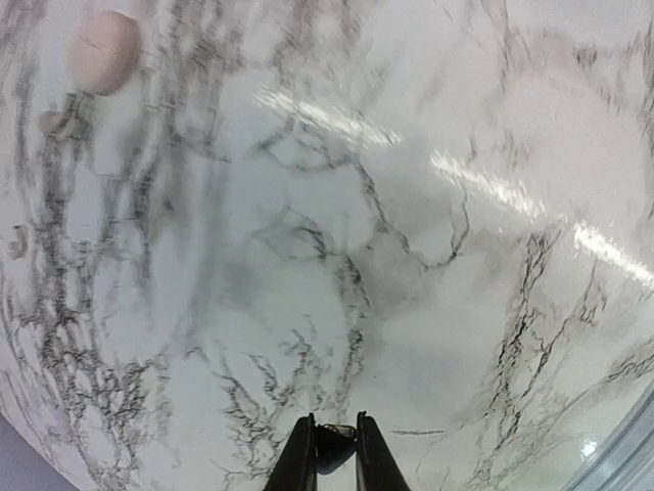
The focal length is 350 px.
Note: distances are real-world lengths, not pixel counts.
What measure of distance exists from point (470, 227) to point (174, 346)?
17.8 cm

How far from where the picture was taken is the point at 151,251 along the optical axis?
0.18 m

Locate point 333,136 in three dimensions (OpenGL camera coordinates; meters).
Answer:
(0.000, 0.049, -0.141)

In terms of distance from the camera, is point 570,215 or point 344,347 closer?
point 570,215

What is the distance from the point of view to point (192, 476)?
0.748 feet

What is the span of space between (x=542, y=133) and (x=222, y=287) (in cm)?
16.8

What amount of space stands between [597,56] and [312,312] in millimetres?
182

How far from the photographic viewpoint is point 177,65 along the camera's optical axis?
0.15 m

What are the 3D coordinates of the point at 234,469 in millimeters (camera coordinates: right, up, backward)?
(-72, -158, -212)

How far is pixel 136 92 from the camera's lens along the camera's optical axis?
0.16 metres

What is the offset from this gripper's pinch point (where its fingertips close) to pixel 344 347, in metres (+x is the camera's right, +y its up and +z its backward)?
(0.005, 0.007, -0.072)

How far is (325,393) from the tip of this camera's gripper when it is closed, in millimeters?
85

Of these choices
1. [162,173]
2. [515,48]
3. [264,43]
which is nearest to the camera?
[515,48]

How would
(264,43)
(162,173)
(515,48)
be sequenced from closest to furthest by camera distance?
(515,48)
(264,43)
(162,173)

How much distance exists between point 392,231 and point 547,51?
0.11 metres

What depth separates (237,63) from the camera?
14.1cm

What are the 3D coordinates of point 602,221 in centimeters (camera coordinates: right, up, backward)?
(12.2, 1.4, -12.3)

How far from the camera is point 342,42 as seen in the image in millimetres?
130

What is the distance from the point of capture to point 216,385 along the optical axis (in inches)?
7.53

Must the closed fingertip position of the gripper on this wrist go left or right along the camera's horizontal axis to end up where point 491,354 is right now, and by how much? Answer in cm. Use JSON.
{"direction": "right", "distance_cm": 7.5}

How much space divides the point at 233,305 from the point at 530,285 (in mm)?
146

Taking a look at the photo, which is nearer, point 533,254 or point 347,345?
point 533,254

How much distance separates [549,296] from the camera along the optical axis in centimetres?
13.7

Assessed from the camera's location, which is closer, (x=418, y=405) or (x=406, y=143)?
(x=406, y=143)

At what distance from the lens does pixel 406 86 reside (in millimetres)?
130

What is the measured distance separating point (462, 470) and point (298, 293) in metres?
0.15

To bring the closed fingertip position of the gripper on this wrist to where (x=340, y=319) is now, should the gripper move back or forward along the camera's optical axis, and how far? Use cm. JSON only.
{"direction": "forward", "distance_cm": 6.9}
